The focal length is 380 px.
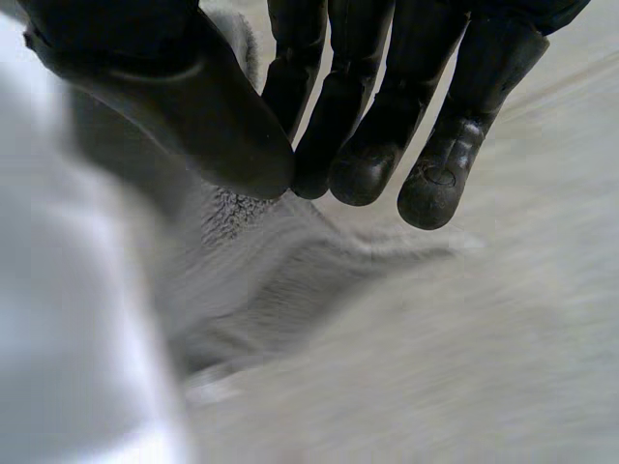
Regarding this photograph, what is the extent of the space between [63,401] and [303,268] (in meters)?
0.35

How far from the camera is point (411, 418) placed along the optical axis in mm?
533

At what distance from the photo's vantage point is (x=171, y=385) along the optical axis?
607mm

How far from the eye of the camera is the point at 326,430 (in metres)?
0.55

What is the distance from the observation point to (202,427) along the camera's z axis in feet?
1.92

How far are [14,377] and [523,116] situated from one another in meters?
0.75

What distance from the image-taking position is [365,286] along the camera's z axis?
0.59 meters

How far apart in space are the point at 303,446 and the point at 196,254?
1.125ft

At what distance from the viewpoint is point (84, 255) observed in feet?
1.83

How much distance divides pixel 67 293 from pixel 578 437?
2.268 ft

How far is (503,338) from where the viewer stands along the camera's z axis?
534 millimetres

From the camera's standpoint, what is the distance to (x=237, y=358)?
0.60 meters

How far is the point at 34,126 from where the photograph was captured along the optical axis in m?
0.58

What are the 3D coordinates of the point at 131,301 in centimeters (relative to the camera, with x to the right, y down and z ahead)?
(-28.5, 11.8, 61.8)

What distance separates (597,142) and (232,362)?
0.65 meters

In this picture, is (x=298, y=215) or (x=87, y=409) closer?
(x=87, y=409)

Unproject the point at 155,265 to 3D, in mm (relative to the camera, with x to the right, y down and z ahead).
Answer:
(-262, 64, 662)

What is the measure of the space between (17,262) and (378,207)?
491 millimetres

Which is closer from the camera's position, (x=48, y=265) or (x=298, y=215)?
(x=48, y=265)

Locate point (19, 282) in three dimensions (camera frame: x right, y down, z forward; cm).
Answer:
(-33.1, 6.2, 43.6)
